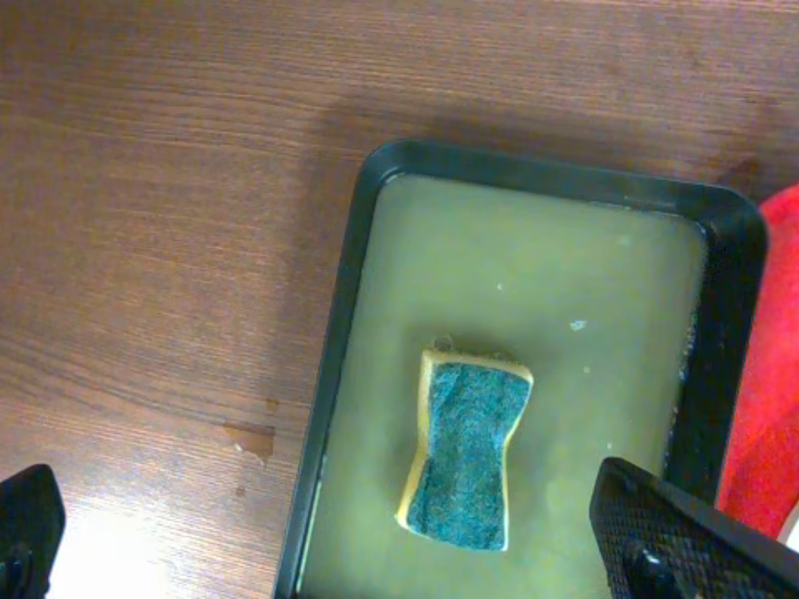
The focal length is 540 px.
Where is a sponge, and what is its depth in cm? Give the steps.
Location: (466, 450)
Edges: (449, 544), (479, 356)
Size in pixels = sqrt((479 - 449)**2 + (544 - 356)**2) = 190 px
True size ~ 9.4 cm
Depth = focal length * true size / size in pixels = 540 * 9.4 / 190 = 26.7 cm
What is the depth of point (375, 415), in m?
0.300
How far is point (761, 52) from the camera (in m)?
0.280
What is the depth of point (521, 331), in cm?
29.0
